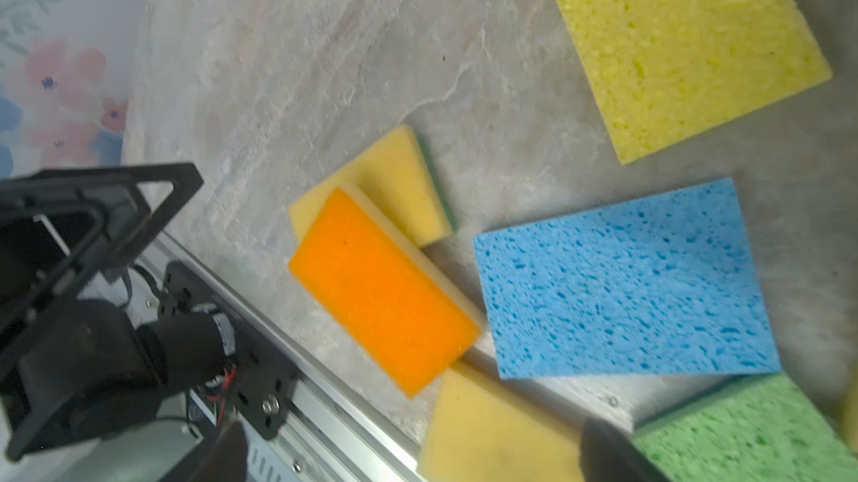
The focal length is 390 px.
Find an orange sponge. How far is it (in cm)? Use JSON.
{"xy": [363, 270], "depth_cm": 23.6}
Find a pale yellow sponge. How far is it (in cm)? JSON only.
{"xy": [694, 39], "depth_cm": 17.2}
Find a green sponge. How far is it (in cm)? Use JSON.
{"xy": [752, 453], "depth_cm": 16.3}
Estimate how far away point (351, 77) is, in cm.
29.0
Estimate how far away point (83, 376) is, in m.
0.24
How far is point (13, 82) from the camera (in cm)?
42.0
